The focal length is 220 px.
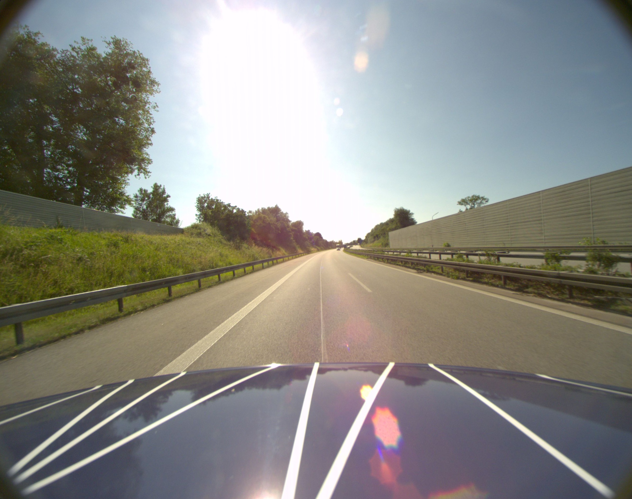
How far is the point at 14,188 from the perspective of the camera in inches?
834

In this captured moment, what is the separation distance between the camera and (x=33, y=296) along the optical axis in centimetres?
678

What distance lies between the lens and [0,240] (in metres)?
7.98

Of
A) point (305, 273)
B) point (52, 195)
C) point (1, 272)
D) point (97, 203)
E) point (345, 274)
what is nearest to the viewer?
point (1, 272)

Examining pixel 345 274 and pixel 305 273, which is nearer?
pixel 345 274

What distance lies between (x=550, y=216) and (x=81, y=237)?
3688 centimetres

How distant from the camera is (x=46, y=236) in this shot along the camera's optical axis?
10272 millimetres

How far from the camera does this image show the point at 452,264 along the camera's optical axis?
1007 centimetres

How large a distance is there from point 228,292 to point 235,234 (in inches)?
1060

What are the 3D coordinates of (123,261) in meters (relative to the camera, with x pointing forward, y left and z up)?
(11.35, 9.89, -0.49)

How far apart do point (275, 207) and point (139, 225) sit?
196ft

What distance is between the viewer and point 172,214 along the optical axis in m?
48.7

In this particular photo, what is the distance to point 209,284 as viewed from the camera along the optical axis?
1150cm

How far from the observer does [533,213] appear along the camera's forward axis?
23.4 m

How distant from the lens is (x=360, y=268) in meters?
16.9

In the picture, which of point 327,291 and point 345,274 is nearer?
point 327,291

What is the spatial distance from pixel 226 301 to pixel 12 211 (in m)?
11.8

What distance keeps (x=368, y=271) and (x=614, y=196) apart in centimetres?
1997

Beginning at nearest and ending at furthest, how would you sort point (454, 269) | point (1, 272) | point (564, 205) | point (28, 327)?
point (28, 327)
point (1, 272)
point (454, 269)
point (564, 205)

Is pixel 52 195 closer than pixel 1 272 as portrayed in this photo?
No

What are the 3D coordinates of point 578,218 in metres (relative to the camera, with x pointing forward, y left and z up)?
(19.37, -22.81, 2.88)

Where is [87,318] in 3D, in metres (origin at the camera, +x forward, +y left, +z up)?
(6.62, 6.84, -1.98)

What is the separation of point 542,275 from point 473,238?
32230mm
